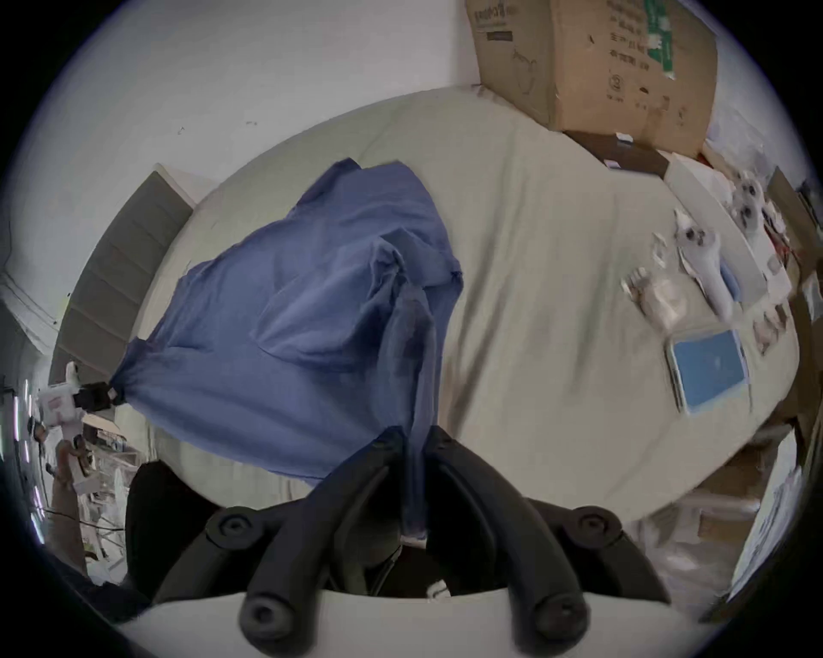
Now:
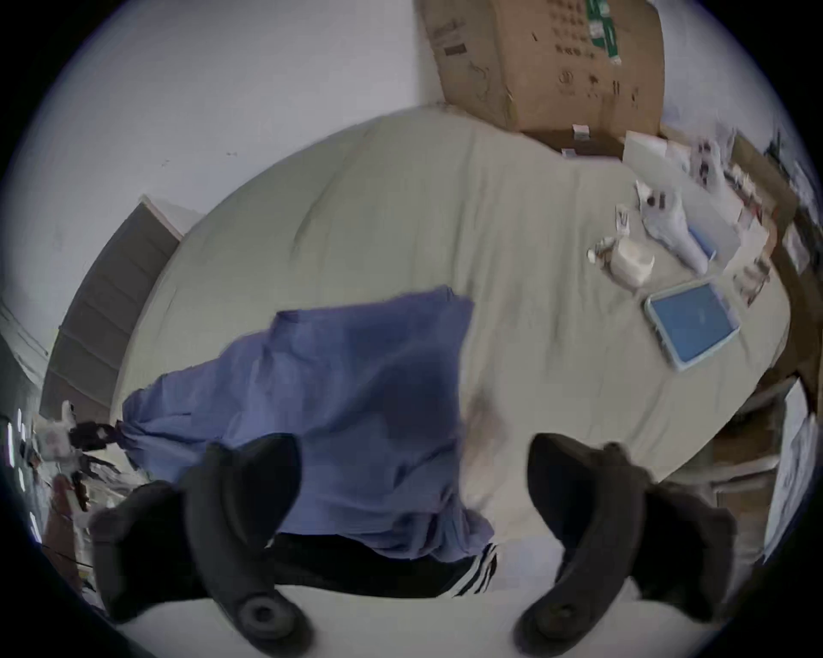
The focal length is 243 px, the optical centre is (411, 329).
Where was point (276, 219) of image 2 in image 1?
[299, 195]
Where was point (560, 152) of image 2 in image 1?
[602, 162]
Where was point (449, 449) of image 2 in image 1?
hidden
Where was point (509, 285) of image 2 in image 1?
[540, 307]
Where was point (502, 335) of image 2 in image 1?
[527, 360]
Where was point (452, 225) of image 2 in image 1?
[487, 229]
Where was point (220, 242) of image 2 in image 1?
[238, 213]
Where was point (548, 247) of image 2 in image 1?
[584, 269]
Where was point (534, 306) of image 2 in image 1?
[562, 333]
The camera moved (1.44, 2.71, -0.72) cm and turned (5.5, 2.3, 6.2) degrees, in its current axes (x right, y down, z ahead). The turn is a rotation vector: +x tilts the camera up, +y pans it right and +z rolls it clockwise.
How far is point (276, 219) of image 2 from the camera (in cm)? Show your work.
Match in image 1: (299, 195)
Lens distortion: too large to triangulate
Estimated depth ≈ 39.4 cm
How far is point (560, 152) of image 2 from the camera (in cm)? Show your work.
Match in image 1: (602, 162)
Lens distortion: too large to triangulate
Estimated depth ≈ 30.6 cm
